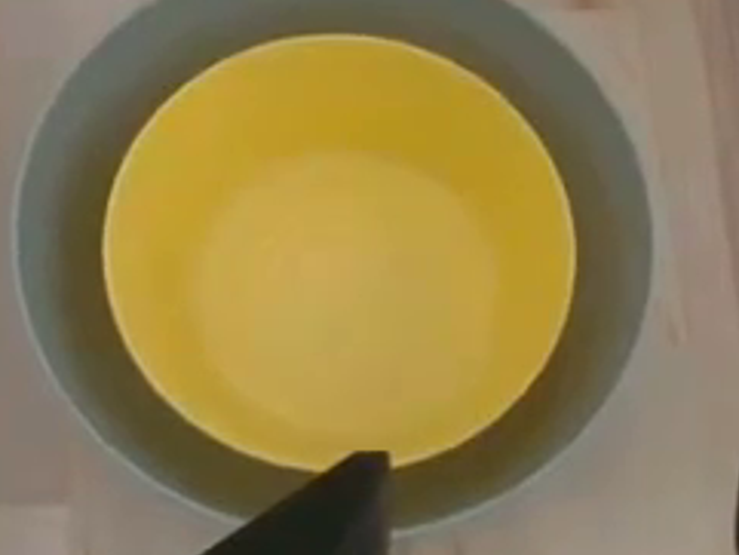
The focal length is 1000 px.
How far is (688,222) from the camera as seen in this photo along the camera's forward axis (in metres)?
0.329

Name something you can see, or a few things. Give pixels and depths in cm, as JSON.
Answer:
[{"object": "grey bowl", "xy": [72, 151], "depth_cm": 27.0}, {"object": "yellow bowl", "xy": [338, 249], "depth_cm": 30.1}]

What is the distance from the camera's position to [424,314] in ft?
0.965

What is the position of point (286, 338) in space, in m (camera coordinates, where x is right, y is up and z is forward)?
(-0.023, -0.018, 0.290)

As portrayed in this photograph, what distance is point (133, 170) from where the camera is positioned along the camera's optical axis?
272 millimetres

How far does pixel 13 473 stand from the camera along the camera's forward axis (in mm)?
291

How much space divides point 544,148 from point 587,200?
0.019 meters

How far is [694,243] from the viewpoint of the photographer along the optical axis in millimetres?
326

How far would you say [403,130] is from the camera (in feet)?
0.984

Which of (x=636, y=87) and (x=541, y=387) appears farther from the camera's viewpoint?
(x=636, y=87)

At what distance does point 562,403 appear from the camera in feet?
0.841

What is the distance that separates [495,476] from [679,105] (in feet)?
0.551

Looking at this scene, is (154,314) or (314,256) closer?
(154,314)

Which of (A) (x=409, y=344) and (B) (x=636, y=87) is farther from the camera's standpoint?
(B) (x=636, y=87)

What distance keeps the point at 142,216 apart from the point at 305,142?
0.055m

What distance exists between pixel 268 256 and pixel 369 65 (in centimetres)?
6.2

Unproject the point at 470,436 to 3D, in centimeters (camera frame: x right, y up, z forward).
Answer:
(2.7, -4.2, 25.9)

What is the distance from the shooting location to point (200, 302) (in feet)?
0.945
